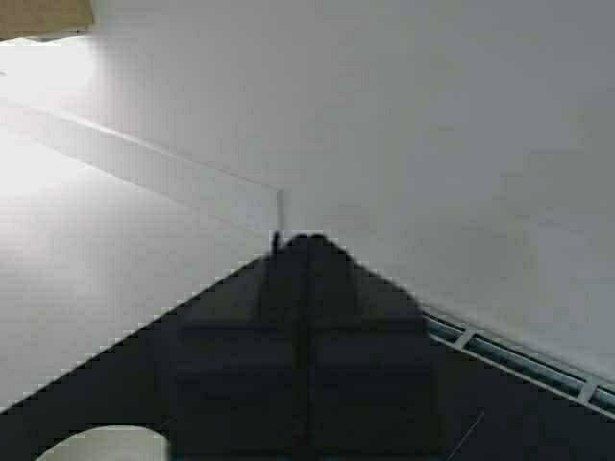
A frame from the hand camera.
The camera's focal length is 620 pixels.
[INFO] depth at the pan seen at (107,445) (cm): 65
[INFO] the spot at pixel (599,147) depth estimate (cm): 70
[INFO] the spot at pixel (576,156) vs the spot at pixel (398,239) nearer camera: spot at pixel (576,156)
[INFO] farther from lens, the spot at pixel (111,92) or the spot at pixel (246,189): spot at pixel (111,92)
[INFO] the spot at pixel (81,290) or the spot at pixel (533,269) farther away: spot at pixel (81,290)
[INFO] the spot at pixel (398,239) to the pan seen at (107,445) dist (cm): 48
